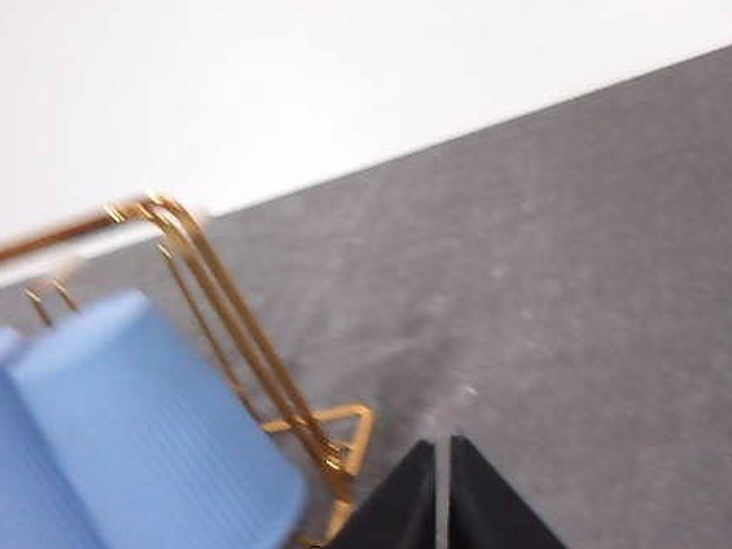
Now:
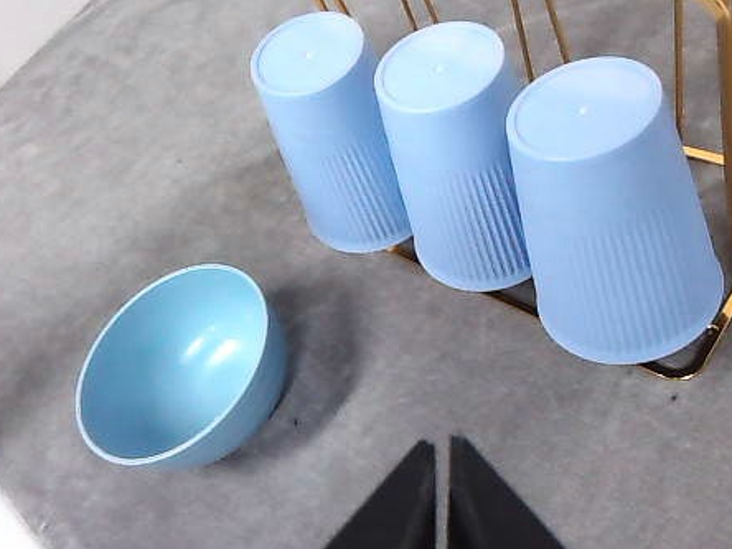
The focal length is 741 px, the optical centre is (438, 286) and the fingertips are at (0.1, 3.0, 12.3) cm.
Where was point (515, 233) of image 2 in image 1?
[81, 521]
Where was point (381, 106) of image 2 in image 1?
out of view
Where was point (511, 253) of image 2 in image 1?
[91, 545]
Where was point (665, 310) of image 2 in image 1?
[247, 506]
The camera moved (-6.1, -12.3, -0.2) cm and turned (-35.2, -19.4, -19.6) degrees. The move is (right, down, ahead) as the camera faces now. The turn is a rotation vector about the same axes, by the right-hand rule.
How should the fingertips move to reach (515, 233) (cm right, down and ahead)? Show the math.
In image 1: (81, 521)
Lens distortion: small
With the camera's turn undone = (81, 521) rotated by (35.2, 19.4, 19.6) degrees = (375, -31)
Parallax in y = -31 - 233 = -264 px
Pixels from centre = -31 - 286 = -317 px
Depth = (focal length * move down - pixels from centre * move ahead) / parallax = (741 * (-12.3) - (-317) * (-0.2)) / (-264) = (-9114.3 - 63.4) / (-264) = -9177.7 / (-264) = 34.8 cm
Right of the camera = (x - centre x) * depth / focal length = (515 - 438) * 34.8 / 741 = 3.6 cm
Down from the camera = (y - centre y) * depth / focal length = (233 - 286) * 34.8 / 741 = -2.5 cm
Offset = (right, down, depth) - fingertips = (3.6, -2.5, 34.8) - (0.1, 3.0, 12.3) = (3.5, -5.5, 22.5) cm
Between the fingers? no
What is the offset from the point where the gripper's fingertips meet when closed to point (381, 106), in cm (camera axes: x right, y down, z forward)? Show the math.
In image 1: out of view, so can't triangulate
Depth by eye ~ 31.1 cm
Right of the camera = (x - centre x) * depth / focal length = (381 - 438) * 31.1 / 741 = -2.4 cm
Down from the camera = (y - centre y) * depth / focal length = (106 - 286) * 31.1 / 741 = -7.6 cm
Offset = (right, down, depth) - fingertips = (-2.4, -7.6, 31.1) - (0.1, 3.0, 12.3) = (-2.5, -10.6, 18.8) cm
Between the fingers? no
